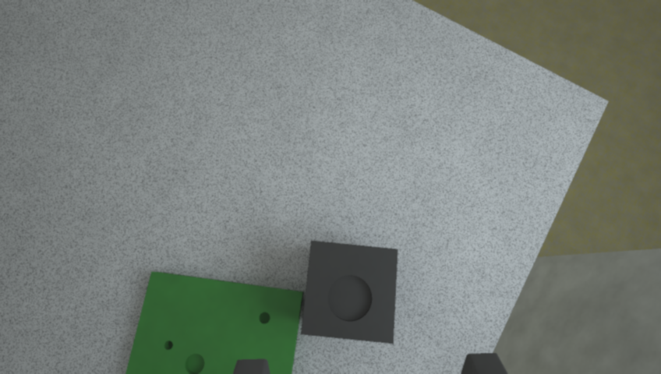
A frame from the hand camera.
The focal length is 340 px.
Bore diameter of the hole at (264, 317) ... 12 mm
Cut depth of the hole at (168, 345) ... 9 mm
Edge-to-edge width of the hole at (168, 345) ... 9 mm
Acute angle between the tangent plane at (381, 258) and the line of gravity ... 90 degrees
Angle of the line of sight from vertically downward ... 14 degrees
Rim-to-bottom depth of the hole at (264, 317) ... 10 mm
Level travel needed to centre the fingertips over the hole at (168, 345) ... 180 mm
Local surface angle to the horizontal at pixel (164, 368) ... 0 degrees
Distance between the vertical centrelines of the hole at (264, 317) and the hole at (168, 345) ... 101 mm
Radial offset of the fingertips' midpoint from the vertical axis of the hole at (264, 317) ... 79 mm
